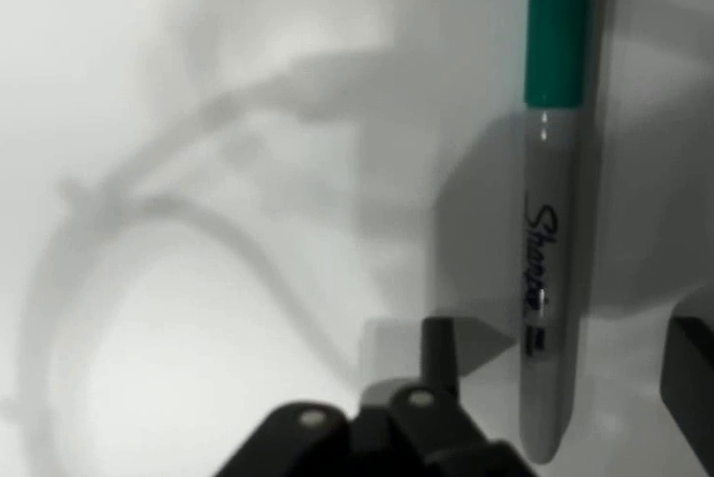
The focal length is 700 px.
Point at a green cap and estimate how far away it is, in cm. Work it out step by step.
Pixel: (559, 9)
Endpoints: (528, 19), (587, 22)
Size in pixels = sqrt((587 - 528)**2 + (22 - 19)**2) = 59 px
Physical size ~ 1.1 cm
Depth = focal length * physical size / size in pixels = 700 * 1.1 / 59 = 13.1 cm
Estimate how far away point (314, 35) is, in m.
0.15
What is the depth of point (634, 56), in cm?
14.8
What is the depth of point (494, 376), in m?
0.17
